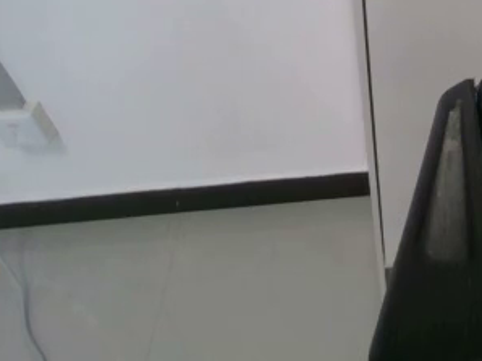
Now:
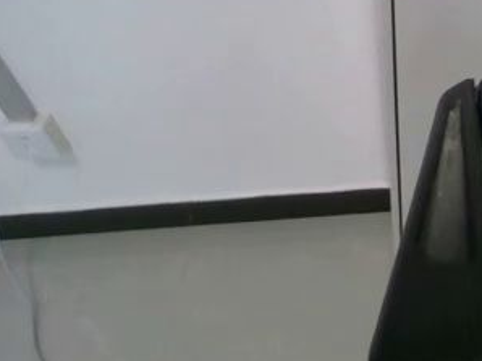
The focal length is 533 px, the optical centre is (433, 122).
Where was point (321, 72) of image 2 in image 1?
[301, 56]
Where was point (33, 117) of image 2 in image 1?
[21, 105]
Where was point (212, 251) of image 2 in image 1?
[200, 236]
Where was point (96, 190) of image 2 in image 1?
[84, 178]
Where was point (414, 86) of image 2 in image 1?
[386, 58]
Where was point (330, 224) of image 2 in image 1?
[315, 207]
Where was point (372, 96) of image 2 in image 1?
[352, 79]
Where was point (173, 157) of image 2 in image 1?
[160, 144]
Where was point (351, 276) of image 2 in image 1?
[336, 255]
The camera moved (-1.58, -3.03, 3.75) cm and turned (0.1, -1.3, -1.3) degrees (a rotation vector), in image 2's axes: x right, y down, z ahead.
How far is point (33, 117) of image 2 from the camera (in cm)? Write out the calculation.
In image 1: (21, 105)
Lens distortion: small
Without the rotation = (21, 105) rotated by (-0.1, 1.3, 1.3) degrees = (40, 97)
Parallax in y = 97 - 117 = -20 px
Pixels from centre = 97 - 122 = -25 px
Depth = (focal length * move down - pixels from centre * move ahead) / parallax = (533 * (-3.03) - (-25) * 3.75) / (-20) = (-1614.99 - (-93.75)) / (-20) = -1521.24 / (-20) = 76.1 cm
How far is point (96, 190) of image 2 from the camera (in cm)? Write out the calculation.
In image 1: (84, 178)
Lens distortion: small
Without the rotation = (84, 178) rotated by (-0.1, 1.3, 1.3) degrees = (100, 170)
Parallax in y = 170 - 190 = -20 px
Pixels from centre = 170 - 122 = 48 px
Depth = (focal length * move down - pixels from centre * move ahead) / parallax = (533 * (-3.03) - 48 * 3.75) / (-20) = (-1614.99 - 180) / (-20) = -1794.99 / (-20) = 89.7 cm
